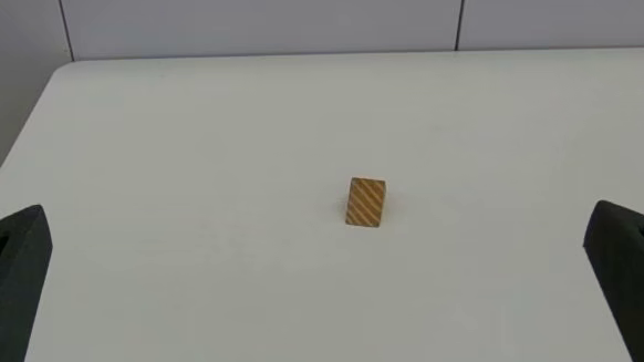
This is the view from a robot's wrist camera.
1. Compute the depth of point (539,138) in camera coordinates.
62.4 centimeters
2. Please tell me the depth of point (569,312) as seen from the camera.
45.4 centimeters
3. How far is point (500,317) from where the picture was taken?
44.9 centimeters
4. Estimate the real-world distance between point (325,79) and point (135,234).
27.8 centimeters
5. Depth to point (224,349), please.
42.1 centimeters
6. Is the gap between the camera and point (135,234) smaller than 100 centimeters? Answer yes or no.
yes
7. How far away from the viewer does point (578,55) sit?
76.0 centimeters
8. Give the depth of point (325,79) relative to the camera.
70.8 centimeters
